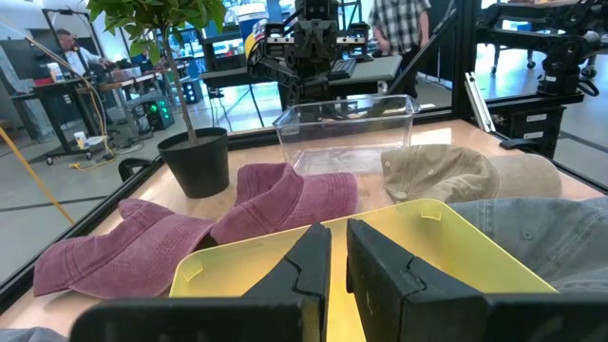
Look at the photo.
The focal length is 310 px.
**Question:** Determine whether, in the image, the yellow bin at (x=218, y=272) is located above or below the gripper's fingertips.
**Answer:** Below

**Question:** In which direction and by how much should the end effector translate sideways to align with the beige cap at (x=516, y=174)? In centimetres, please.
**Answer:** Right: 25.4 centimetres

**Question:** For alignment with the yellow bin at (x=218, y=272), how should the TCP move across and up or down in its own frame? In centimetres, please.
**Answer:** Left: 9.6 centimetres, down: 13.7 centimetres

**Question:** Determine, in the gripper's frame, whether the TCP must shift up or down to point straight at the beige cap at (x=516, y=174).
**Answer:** Down

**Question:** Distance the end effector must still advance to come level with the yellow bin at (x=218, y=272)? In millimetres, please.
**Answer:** 153 millimetres

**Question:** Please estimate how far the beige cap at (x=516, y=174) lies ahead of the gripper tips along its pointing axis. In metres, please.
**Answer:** 0.267 metres

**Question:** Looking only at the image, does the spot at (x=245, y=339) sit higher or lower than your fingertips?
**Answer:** Lower

